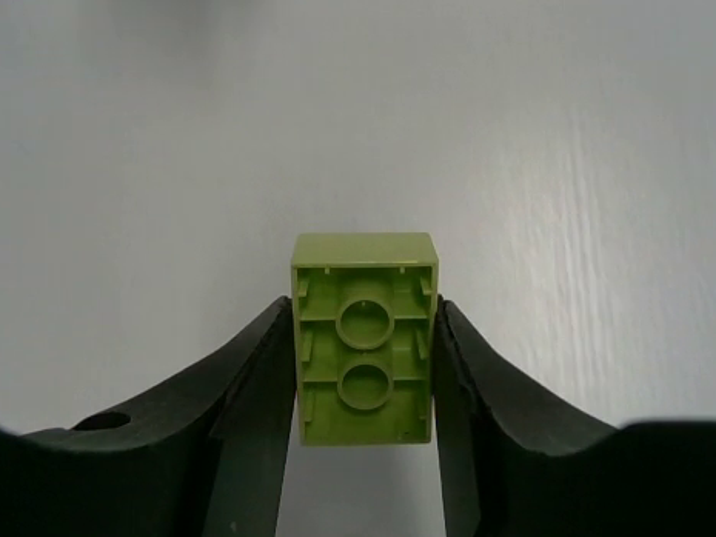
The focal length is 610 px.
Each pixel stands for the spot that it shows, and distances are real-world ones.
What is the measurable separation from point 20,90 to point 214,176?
0.13 m

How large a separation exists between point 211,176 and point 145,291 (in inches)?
2.72

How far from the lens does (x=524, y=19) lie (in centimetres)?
30.6

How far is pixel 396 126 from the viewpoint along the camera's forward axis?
30.9 cm

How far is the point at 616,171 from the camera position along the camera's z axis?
28.9cm

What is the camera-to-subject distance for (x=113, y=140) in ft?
1.09

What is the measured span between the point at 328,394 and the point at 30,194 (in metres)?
0.27

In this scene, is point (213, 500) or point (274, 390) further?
point (274, 390)

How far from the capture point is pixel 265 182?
316mm

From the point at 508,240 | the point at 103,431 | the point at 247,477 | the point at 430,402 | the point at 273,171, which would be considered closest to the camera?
the point at 103,431

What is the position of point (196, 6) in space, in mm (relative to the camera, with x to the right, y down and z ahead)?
(-90, -146, 336)

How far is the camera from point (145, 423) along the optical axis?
7.6 centimetres

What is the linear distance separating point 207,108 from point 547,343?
21.5cm

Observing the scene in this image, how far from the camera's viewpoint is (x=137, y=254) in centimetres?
32.2

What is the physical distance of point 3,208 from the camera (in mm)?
338

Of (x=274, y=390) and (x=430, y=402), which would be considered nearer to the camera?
(x=274, y=390)

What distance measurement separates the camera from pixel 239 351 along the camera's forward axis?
0.11 meters

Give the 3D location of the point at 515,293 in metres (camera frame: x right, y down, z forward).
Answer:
(0.076, 0.012, 0.290)

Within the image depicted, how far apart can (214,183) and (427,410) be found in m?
0.22

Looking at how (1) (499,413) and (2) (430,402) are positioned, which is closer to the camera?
(1) (499,413)

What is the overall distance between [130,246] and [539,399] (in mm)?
280

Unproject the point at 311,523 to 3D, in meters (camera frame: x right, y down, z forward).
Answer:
(-0.022, 0.121, 0.292)

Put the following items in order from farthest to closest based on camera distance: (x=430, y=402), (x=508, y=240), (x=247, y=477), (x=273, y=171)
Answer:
(x=273, y=171)
(x=508, y=240)
(x=430, y=402)
(x=247, y=477)
